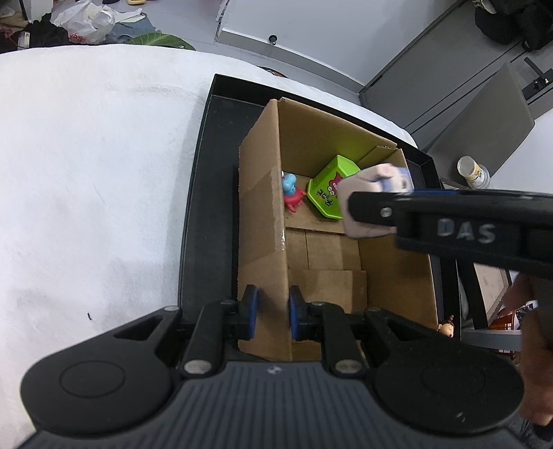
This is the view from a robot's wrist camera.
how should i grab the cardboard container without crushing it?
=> grip one of its walls gently near the top edge and don't squeeze too hard.
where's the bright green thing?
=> inside the cardboard box
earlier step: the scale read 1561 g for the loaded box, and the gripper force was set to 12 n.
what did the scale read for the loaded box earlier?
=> the scale read 1561 g.
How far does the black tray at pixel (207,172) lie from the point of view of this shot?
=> 0.255 m
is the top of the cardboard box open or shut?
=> open
